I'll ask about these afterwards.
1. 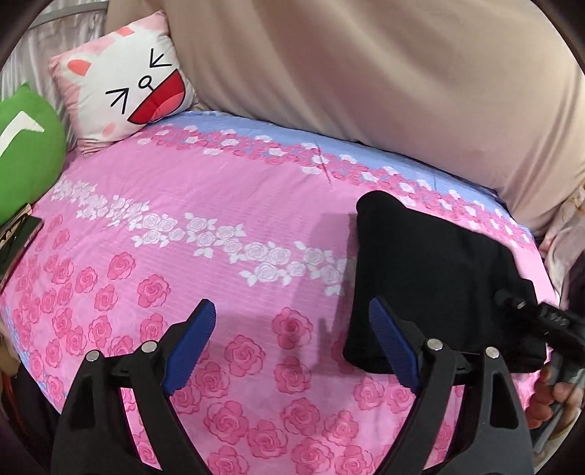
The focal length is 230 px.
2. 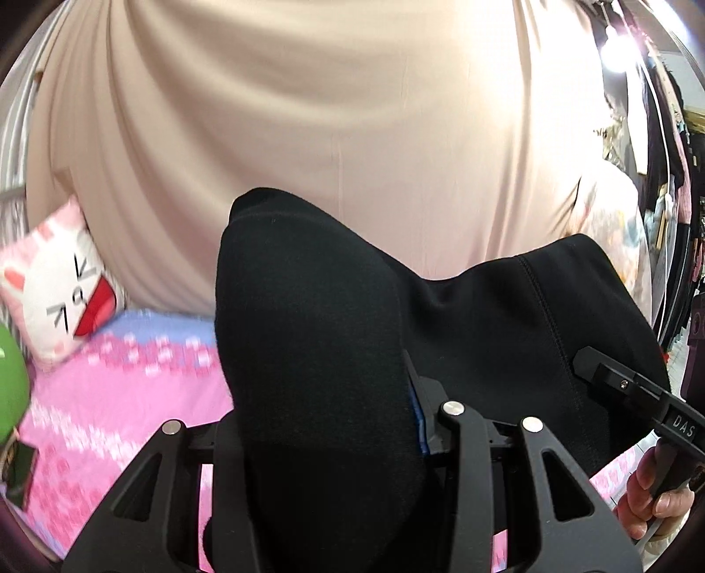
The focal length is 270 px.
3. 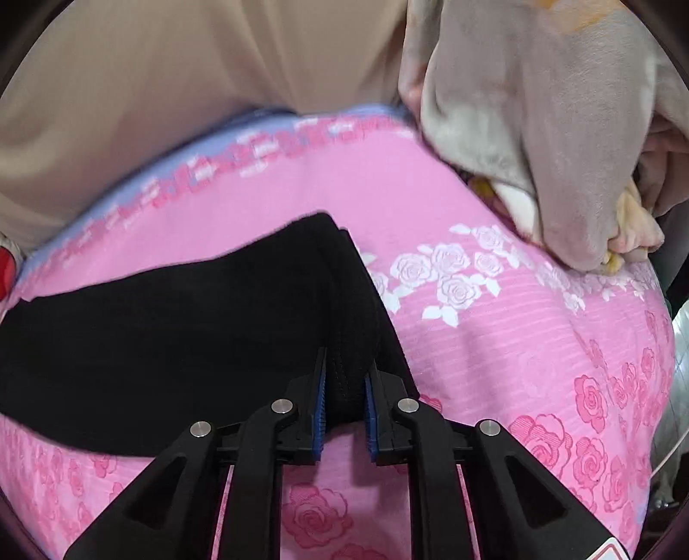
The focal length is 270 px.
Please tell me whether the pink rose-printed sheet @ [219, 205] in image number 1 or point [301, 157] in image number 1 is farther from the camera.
point [301, 157] in image number 1
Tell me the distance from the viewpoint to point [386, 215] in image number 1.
226mm
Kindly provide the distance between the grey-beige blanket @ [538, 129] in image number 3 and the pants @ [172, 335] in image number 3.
339mm
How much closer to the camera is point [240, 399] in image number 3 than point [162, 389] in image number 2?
291mm
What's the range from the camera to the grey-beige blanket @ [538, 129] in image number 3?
165mm
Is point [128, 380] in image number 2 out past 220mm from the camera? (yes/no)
yes
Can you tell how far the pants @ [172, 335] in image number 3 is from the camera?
139mm
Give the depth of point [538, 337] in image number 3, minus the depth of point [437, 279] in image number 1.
-57mm
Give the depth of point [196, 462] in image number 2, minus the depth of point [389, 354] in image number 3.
-54mm
